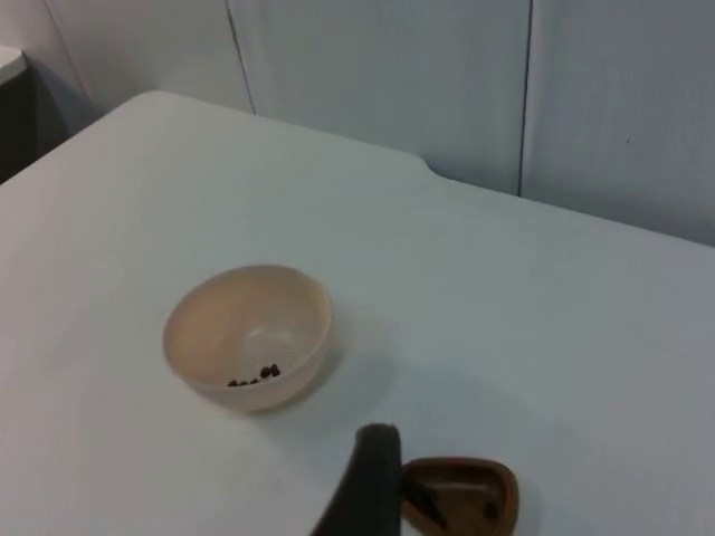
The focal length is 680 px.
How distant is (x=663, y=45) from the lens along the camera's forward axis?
0.602 meters

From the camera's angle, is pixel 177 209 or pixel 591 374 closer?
pixel 591 374

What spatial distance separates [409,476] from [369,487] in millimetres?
432

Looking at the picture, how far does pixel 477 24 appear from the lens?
68.5 centimetres

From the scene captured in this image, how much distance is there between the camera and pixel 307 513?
516mm

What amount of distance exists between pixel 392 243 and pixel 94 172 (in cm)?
43.1

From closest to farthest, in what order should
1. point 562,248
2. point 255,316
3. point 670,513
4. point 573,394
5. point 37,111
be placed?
point 670,513, point 573,394, point 255,316, point 562,248, point 37,111

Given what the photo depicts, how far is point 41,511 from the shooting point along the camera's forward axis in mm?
541

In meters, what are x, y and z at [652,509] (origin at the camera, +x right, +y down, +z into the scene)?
(0.211, 0.159, 0.490)

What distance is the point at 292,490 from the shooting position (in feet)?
1.742

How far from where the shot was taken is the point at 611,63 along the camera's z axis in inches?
25.12

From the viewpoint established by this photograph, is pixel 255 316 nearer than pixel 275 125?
Yes

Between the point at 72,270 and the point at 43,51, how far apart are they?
58.0 cm

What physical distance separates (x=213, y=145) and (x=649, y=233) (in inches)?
21.81

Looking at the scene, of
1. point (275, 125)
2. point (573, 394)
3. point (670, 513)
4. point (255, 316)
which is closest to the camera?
point (670, 513)

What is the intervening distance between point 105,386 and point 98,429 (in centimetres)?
4.7

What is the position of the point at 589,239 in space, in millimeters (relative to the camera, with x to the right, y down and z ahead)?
(241, -49, 707)

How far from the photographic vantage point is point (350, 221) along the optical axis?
77.1 cm

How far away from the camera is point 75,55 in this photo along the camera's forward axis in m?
1.104

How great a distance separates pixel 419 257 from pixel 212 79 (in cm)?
44.8

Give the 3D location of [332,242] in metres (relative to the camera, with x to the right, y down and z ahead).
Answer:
(-0.026, -0.049, 0.746)

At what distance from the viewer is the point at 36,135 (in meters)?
1.308

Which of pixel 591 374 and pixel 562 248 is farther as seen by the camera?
pixel 562 248
